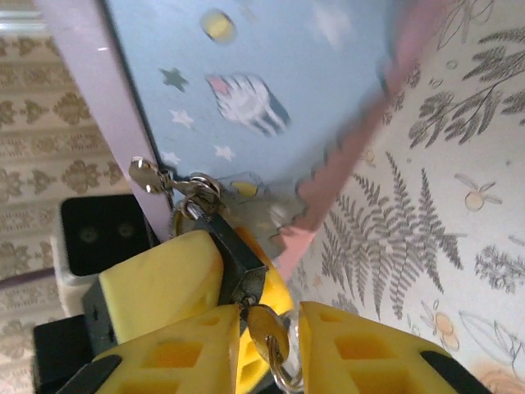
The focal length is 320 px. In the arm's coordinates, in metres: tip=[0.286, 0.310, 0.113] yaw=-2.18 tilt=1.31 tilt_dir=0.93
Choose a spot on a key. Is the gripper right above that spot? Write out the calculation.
Key: at (264, 330)
Spot straight below the gripper: (268, 318)
Gap right in the picture ~ 0.004 m
Gap up in the picture ~ 0.000 m
Picture right, in the arm's axes = (cos(yaw), sin(yaw)) = (cos(-2.18), sin(-2.18)) = (-0.572, -0.820)
Picture up, in the arm's axes = (-sin(yaw), cos(yaw)) = (0.820, -0.572)
Move = gap right * picture right + gap up * picture up = 0.004 * (-0.572, -0.820) + 0.000 * (0.820, -0.572) = (-0.002, -0.003) m
New position = tip + move = (0.286, 0.310) + (-0.002, -0.003) = (0.284, 0.307) m
Length of the move = sqrt((-0.002)**2 + (-0.003)**2) = 0.004 m
Lined up (within 0.02 m)? 0.004 < 0.02, so yes
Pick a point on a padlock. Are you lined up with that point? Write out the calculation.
Padlock: at (236, 264)
Spot straight below the gripper: (268, 318)
Gap right in the picture ~ -0.005 m
Gap up in the picture ~ 0.017 m
Picture right, in the arm's axes = (cos(yaw), sin(yaw)) = (cos(-2.18), sin(-2.18)) = (-0.572, -0.820)
Picture up, in the arm's axes = (-sin(yaw), cos(yaw)) = (0.820, -0.572)
Move = gap right * picture right + gap up * picture up = -0.005 * (-0.572, -0.820) + 0.017 * (0.820, -0.572) = (0.017, -0.006) m
New position = tip + move = (0.286, 0.310) + (0.017, -0.006) = (0.303, 0.304) m
Length of the move = sqrt(0.017**2 + (-0.006)**2) = 0.018 m
Lined up (within 0.02 m)? 0.018 < 0.02, so yes
